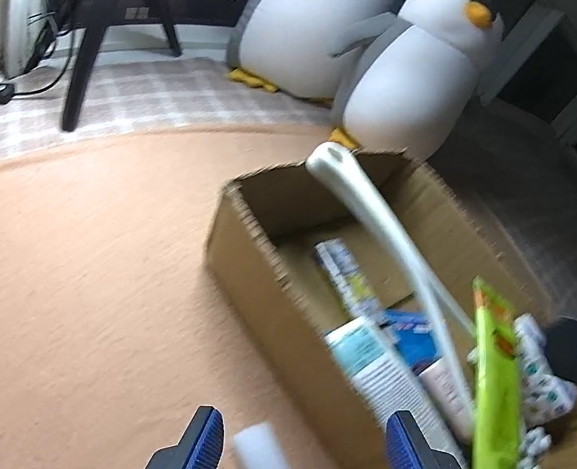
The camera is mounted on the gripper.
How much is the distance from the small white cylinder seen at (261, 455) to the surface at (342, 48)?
Roughly 32.3 cm.

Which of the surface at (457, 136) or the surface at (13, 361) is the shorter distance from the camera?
The surface at (13, 361).

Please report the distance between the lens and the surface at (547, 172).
Roughly 75.3 cm.

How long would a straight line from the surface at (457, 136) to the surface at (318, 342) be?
Roughly 53.6 cm.

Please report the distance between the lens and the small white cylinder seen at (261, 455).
Roughly 15.5 cm.

